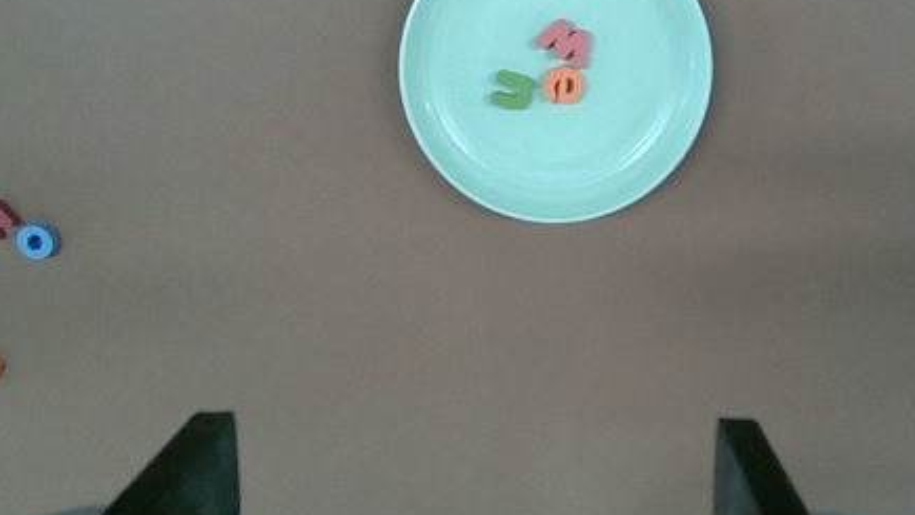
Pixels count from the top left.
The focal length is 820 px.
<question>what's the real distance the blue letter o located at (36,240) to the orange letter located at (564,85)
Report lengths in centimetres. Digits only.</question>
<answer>38.8</answer>
